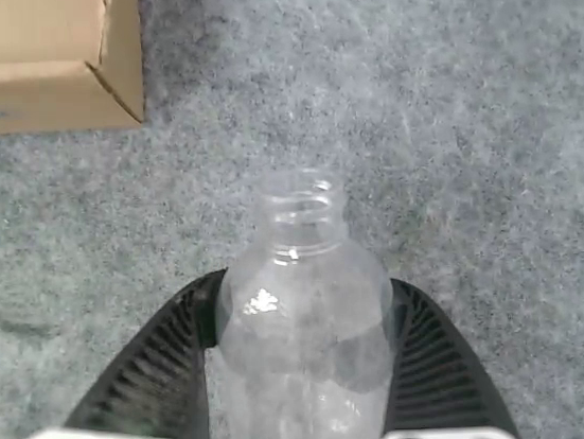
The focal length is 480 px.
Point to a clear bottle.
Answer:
(301, 319)

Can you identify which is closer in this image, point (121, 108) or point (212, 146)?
point (121, 108)

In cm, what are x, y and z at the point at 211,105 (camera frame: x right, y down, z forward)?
(-3.2, -4.6, 19.4)

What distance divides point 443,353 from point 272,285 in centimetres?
4.9

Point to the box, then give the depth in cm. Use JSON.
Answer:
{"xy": [35, 22], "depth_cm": 19.2}

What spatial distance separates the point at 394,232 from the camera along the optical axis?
0.629ft

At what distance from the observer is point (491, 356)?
189mm

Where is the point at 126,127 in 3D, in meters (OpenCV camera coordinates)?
(-0.064, -0.036, 0.190)

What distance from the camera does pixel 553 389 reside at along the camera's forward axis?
0.618 feet

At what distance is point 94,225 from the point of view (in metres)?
0.187

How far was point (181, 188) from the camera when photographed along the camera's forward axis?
190 millimetres

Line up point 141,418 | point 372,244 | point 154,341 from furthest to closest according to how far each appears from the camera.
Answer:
1. point 372,244
2. point 154,341
3. point 141,418

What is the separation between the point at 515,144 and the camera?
0.651ft

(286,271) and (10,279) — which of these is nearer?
(286,271)

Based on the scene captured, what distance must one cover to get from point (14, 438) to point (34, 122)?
0.367 feet

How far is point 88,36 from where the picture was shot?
19.3 cm

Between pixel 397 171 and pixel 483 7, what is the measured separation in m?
0.084

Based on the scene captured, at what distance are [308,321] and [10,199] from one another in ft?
0.428

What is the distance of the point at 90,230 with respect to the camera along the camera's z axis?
0.186 metres
